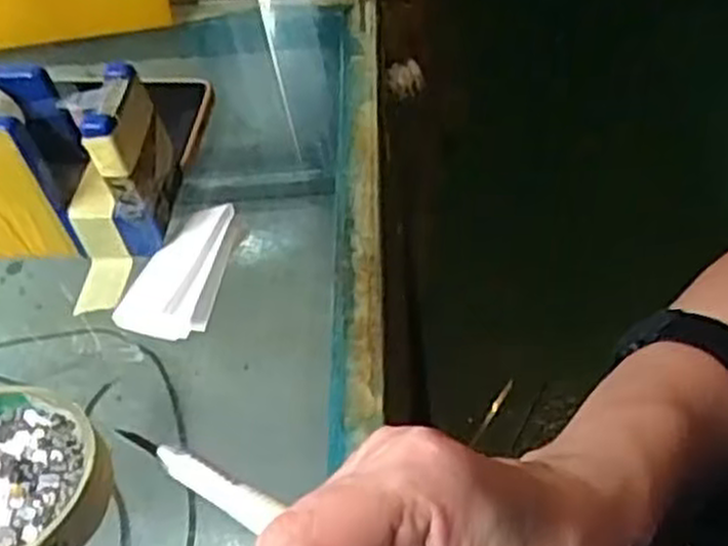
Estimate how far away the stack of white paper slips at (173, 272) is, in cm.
37.7
